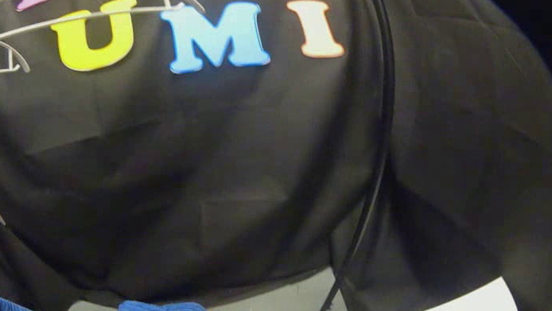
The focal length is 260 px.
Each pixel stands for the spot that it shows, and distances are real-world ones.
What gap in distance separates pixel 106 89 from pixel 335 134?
849mm

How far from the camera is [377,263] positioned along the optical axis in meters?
1.008

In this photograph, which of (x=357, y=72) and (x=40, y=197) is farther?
(x=357, y=72)

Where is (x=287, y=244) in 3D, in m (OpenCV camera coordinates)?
(0.068, 0.453, 1.105)

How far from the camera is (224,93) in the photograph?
83.8 centimetres

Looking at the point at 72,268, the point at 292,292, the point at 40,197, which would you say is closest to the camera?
the point at 40,197

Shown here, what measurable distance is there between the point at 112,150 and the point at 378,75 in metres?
1.028

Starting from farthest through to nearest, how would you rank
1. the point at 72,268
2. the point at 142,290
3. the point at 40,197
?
the point at 142,290 > the point at 72,268 > the point at 40,197

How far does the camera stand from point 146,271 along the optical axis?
33.69 inches

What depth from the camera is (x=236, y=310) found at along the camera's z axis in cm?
97.7

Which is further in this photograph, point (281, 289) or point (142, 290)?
point (281, 289)

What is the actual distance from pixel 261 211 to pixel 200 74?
61.4 cm

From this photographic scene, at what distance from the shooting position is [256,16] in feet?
2.649

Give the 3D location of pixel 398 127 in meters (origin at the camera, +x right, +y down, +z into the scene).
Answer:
(0.472, -0.137, 0.890)

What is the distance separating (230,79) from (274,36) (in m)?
0.255

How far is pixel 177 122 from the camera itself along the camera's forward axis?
0.795 metres

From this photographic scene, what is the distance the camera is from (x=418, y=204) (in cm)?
83.5

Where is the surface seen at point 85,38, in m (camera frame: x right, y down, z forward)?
(-0.581, -0.504, 0.606)

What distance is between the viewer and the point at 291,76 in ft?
2.944

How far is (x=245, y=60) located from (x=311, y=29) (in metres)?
0.306

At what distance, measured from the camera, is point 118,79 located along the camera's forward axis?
0.684 metres

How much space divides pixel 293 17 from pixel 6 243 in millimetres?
1534

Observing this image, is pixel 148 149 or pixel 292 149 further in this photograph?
pixel 292 149
